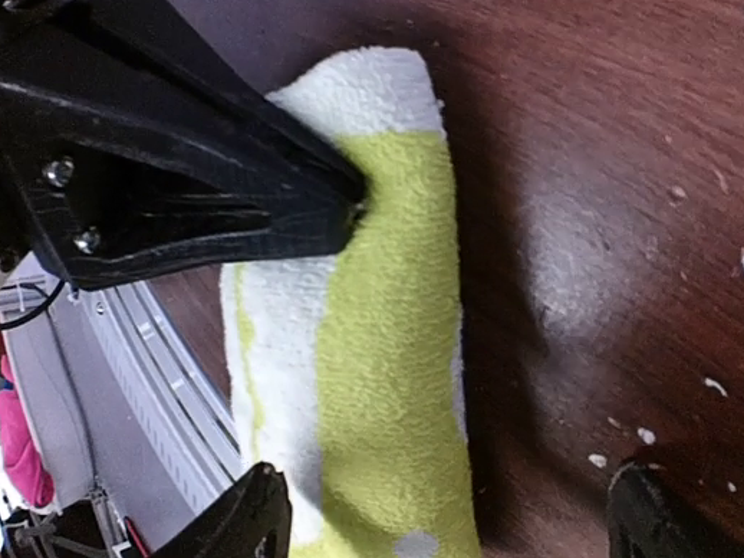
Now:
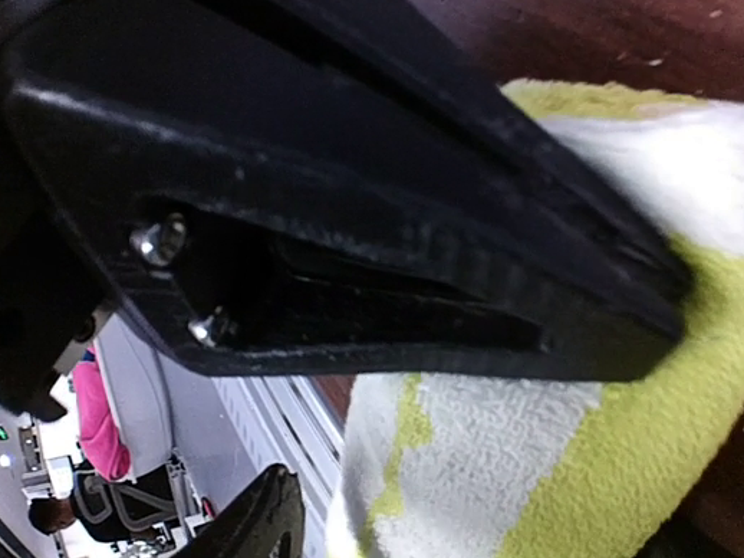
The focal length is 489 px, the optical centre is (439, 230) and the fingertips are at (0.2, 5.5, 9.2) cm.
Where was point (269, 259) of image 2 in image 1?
[128, 204]
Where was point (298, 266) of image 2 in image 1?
[144, 207]
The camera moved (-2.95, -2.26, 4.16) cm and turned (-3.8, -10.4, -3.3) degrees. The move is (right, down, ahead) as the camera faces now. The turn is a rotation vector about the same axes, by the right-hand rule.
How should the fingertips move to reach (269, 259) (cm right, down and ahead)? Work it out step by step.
Match in image 1: (128, 204)
Lens distortion: too large to triangulate
Depth by eye ≈ 7.6 cm
Right of the camera ≈ -2.8 cm
Down from the camera ≈ 0.5 cm
Offset = (right, down, depth) − fingertips = (-2.8, 0.5, 7.6) − (0.2, 5.5, 9.2) = (-3.0, -5.0, -1.6) cm
Between the fingers? no
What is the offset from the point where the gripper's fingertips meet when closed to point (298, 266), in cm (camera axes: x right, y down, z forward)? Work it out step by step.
Match in image 1: (144, 207)
Lens distortion: large, but it has little effect on this depth
Without the rotation = (144, 207) rotated by (3.8, 10.4, 3.3) degrees = (255, 164)
Disparity in y = 164 − 266 = -102 px
Pixels from centre = 164 − 230 = -66 px
Depth = (focal length × move down − pixels from centre × move ahead) ÷ disparity = (489 × (-2.26) − (-66) × 4.16) ÷ (-102) = (-1105.14 − (-274.56)) ÷ (-102) = -830.58 ÷ (-102) = 8.1 cm
Right of the camera = (x − centre x) × depth ÷ focal length = (298 − 439) × 8.1 ÷ 489 = -2.3 cm
Down from the camera = (y − centre y) × depth ÷ focal length = (266 − 230) × 8.1 ÷ 489 = 0.6 cm
Offset = (right, down, depth) − fingertips = (-2.3, 0.6, 8.1) − (0.2, 5.5, 9.2) = (-2.5, -4.9, -1.1) cm
Between the fingers? no
